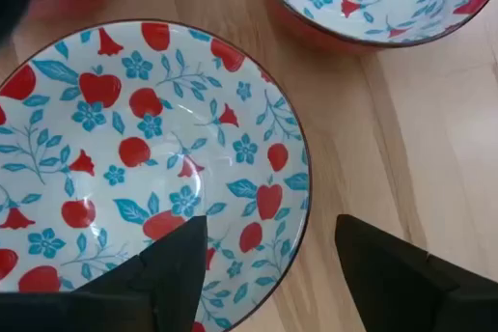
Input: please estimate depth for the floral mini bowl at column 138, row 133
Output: Looks like 5.7 inches.
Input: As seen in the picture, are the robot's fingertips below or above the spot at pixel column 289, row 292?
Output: The robot's fingertips appear above the spot at pixel column 289, row 292 in the picture.
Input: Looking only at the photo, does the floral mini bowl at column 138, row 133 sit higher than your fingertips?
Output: Yes.
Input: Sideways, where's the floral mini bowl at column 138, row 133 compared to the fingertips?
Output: Probably 2.4 inches left.
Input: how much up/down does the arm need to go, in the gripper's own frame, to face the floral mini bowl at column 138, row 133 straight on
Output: Just 1.0 inches up.
